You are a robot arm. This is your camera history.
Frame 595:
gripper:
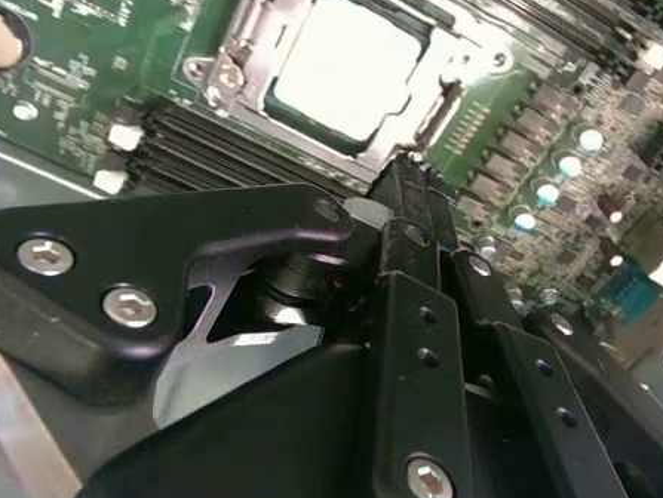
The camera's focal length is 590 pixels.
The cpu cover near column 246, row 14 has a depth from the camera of 20 cm.
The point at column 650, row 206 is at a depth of 23 cm.
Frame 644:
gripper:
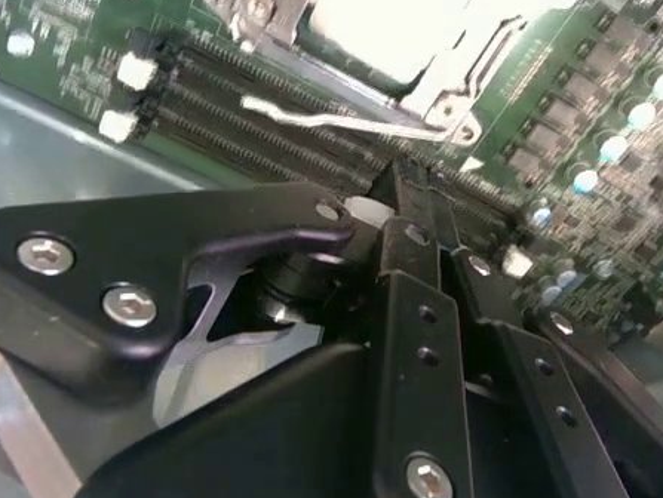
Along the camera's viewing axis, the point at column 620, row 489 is 7 cm out.
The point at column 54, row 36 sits 20 cm from the camera.
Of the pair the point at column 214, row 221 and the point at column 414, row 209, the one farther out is the point at column 414, row 209.
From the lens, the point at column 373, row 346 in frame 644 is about 8 cm away.
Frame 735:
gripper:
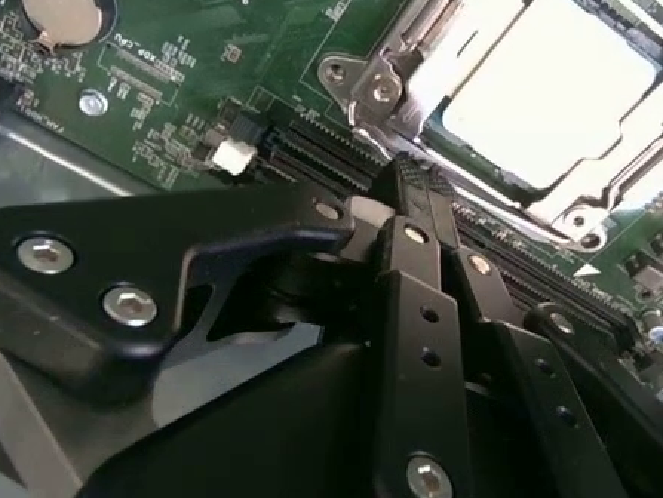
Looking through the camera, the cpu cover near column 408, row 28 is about 14 cm away.
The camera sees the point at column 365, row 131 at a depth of 16 cm.
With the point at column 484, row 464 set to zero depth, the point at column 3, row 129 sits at 9 cm.
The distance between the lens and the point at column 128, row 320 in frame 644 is 7 cm.
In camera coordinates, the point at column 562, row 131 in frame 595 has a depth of 22 cm.
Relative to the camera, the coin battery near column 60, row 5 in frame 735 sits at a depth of 15 cm.
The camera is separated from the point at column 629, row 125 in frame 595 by 21 cm.
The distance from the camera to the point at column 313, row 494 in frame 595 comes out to 6 cm.
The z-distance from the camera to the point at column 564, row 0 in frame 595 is 19 cm.
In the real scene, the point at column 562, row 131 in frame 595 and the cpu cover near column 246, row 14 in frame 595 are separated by 12 cm, point to point.
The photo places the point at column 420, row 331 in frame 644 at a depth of 9 cm.
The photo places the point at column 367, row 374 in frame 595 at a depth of 8 cm.
